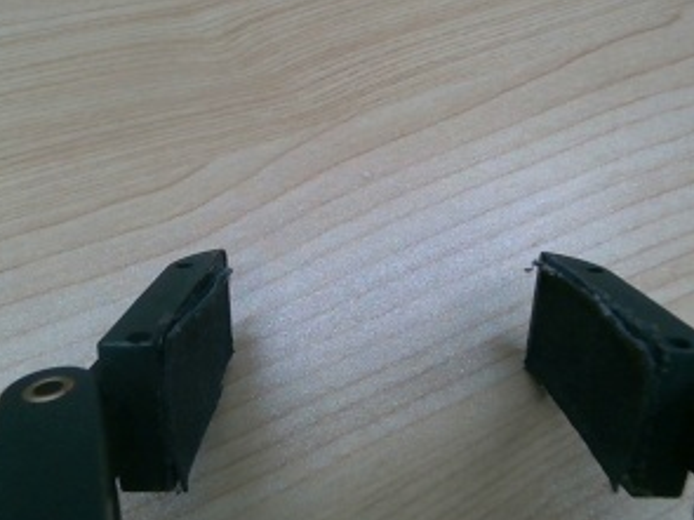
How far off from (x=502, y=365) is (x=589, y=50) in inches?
4.24

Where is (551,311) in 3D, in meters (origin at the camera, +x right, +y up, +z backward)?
(0.034, -0.009, -0.086)

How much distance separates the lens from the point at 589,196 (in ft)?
0.423

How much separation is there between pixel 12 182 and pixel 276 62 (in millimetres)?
79

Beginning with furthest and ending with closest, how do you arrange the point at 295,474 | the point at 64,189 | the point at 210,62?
the point at 210,62
the point at 64,189
the point at 295,474

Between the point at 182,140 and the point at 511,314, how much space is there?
94 mm

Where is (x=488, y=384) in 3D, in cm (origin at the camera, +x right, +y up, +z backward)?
(2.9, -2.5, -10.4)

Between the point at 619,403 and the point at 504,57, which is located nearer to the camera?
the point at 619,403

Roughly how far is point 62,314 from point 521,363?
0.324 ft

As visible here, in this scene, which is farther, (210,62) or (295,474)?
(210,62)

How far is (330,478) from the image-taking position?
95mm

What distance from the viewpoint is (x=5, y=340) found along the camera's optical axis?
106 mm

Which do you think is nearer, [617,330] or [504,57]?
[617,330]

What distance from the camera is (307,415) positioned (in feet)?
0.329

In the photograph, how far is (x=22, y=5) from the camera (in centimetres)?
16.2

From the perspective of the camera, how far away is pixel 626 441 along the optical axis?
6.9cm

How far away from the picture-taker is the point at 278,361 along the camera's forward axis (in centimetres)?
10.6

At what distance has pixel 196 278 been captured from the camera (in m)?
0.081

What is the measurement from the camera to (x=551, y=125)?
140 millimetres

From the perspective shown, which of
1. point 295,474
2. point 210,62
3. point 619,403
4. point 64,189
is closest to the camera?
point 619,403

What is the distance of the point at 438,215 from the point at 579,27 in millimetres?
89

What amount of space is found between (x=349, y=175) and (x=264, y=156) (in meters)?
0.023

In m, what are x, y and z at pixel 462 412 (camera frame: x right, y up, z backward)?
(0.023, -0.030, -0.101)
